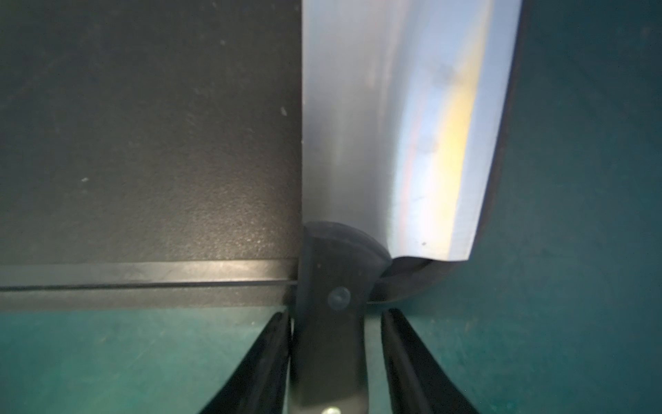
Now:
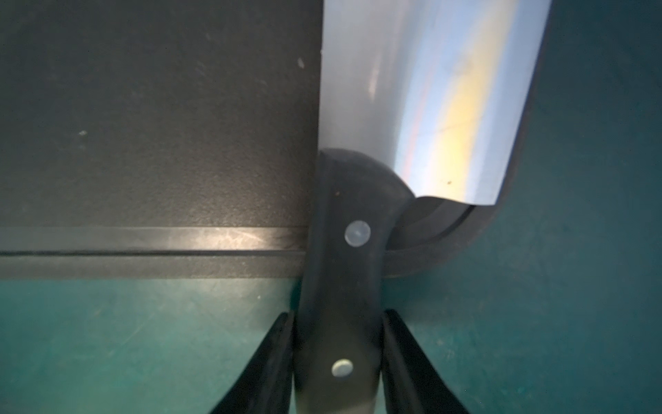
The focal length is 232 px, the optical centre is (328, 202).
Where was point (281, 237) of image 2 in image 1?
[272, 268]
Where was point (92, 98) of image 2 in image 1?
[93, 148]
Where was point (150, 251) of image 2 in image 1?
[150, 283]
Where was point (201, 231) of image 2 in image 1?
[196, 264]
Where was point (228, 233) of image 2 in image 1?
[221, 266]
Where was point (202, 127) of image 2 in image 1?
[194, 171]
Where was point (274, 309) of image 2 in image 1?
hidden
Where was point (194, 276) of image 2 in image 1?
[191, 305]
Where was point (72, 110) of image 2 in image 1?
[75, 160]
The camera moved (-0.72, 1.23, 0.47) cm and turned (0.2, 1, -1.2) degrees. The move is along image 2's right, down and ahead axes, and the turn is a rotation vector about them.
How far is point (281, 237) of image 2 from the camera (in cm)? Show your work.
Match in image 1: (272, 268)
Lens distortion: small
Without the rotation = (272, 268) rotated by (-0.2, -1, 1.2) degrees = (266, 268)
Shift in y = 268 - 237 = 31 px
Pixels from centre = 268 - 202 = 66 px
Depth = (focal length * move down - pixels from centre * move ahead) / shift = (232 * 1.23 - 66 * 0.47) / 31 = (285.36 - 31.02) / 31 = 254.34 / 31 = 8.2 cm
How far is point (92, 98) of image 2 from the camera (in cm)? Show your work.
Match in image 1: (93, 148)
Lens distortion: small
Without the rotation = (93, 148) rotated by (-0.2, -1, 1.2) degrees = (86, 143)
Shift in y = 143 - 98 = 45 px
Pixels from centre = 143 - 202 = -59 px
Depth = (focal length * move down - pixels from centre * move ahead) / shift = (232 * 1.23 - (-59) * 0.47) / 45 = (285.36 - (-27.73)) / 45 = 313.09 / 45 = 7.0 cm
